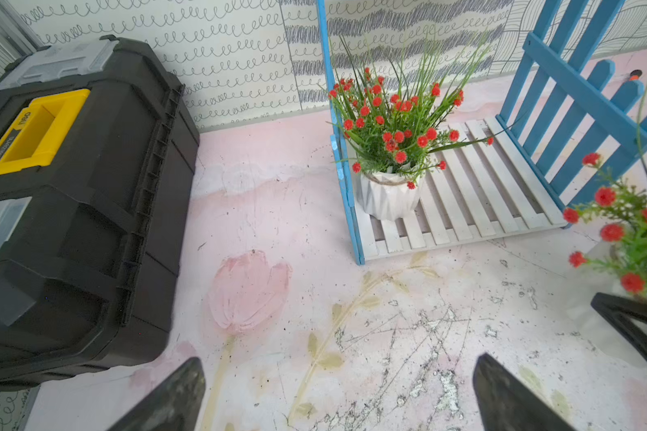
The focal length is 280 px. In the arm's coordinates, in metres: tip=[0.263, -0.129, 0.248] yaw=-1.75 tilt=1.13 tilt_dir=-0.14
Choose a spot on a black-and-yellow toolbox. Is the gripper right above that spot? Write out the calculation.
Black-and-yellow toolbox: at (76, 142)
Going straight down, the gripper lands at: (358, 419)
Error right in the image ≈ -0.269 m
Error up in the image ≈ 0.205 m
Image right, in the arm's axes = (cos(yaw), sin(yaw)) = (cos(-1.75), sin(-1.75)) = (-0.178, -0.984)
Image up, in the arm's axes = (-sin(yaw), cos(yaw)) = (0.984, -0.178)
Move = error right * image right + error up * image up = -0.269 * (-0.178, -0.984) + 0.205 * (0.984, -0.178) = (0.250, 0.228) m
Goal = tip + move = (0.263, -0.129) + (0.250, 0.228) = (0.513, 0.099) m
Distance to move = sqrt(0.250^2 + 0.228^2) = 0.338 m
Lined up (within 0.02 m)? 0.338 >= 0.02, so no
